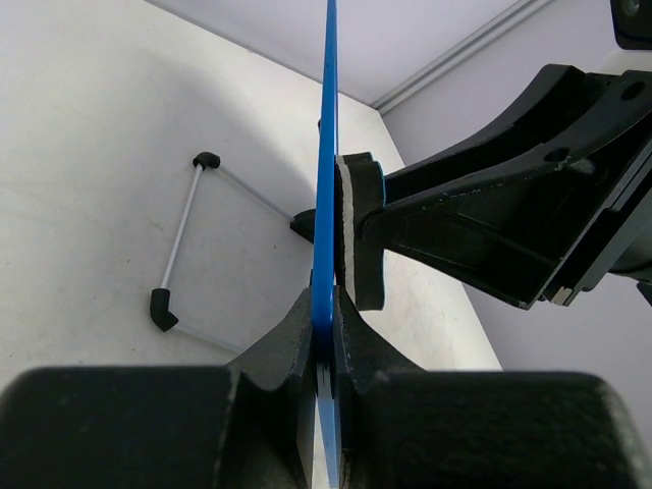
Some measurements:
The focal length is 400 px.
Operator: From this vantage point, how far off is the point at [404, 148] in mm?
Robot: 861 mm
Operator: The point at [285, 437] closer than the point at [293, 122]?
Robot: yes
Operator: Need the farther of the point at [397, 234] and the point at [42, 247] from the camera.
Robot: the point at [42, 247]
Operator: How far into the scene is the point at [267, 165], counting from the camera in mm?
Robot: 401 mm
Operator: Tell me the distance from the camera to the point at [283, 138]. Report lengths in mm.
Robot: 456 mm
